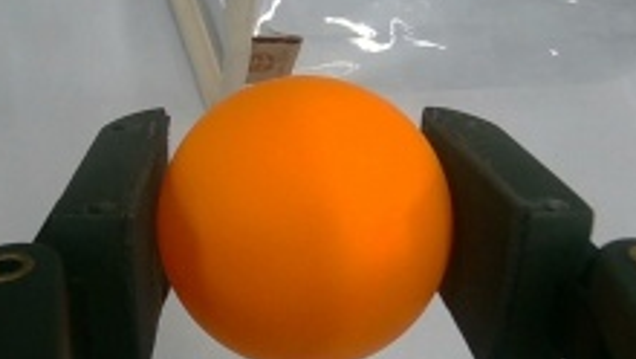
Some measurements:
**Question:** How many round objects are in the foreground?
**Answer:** One

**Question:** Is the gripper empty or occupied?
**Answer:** Occupied

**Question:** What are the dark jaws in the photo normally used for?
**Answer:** They are used for grasping and holding objects.

**Question:** Is the spot at column 591, row 357 in excess of 160 mm from the lens?
**Answer:** no

**Question:** How far apart are the orange ball seen at column 304, row 221 and the spot at column 96, row 221 in real space, point to point (millimetres)? A rough figure will do. Just the number.
**Answer:** 27

**Question:** Could you figure out which of the spot at column 417, row 131 and the spot at column 229, row 53 is farther away?
**Answer:** spot at column 229, row 53

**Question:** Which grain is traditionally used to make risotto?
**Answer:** Rice

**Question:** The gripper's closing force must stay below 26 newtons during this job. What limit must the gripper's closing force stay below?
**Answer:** 26 newtons

**Question:** depth of the spot at column 59, row 267
In millimetres, please. A rough figure will do. Just the number.
**Answer:** 71

